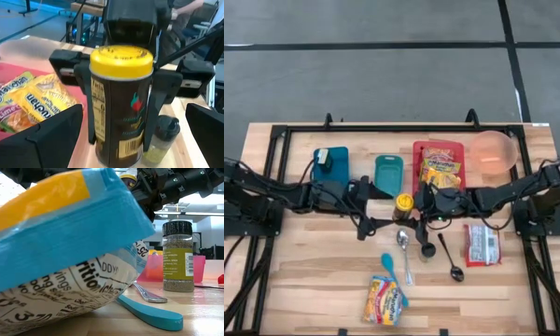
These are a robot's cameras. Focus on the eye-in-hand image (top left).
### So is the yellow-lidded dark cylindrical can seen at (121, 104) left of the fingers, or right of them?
left

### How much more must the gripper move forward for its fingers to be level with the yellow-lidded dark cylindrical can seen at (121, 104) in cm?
approx. 0.6 cm

